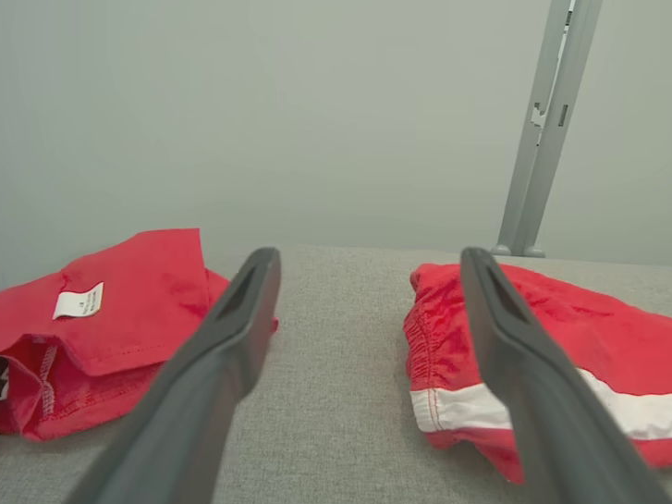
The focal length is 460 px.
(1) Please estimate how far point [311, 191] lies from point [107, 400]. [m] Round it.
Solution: 0.57
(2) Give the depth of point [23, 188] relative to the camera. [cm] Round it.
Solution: 79
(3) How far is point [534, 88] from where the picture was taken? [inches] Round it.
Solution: 28
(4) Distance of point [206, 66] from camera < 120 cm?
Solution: Yes.
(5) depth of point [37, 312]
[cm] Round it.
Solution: 30
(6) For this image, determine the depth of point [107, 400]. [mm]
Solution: 267
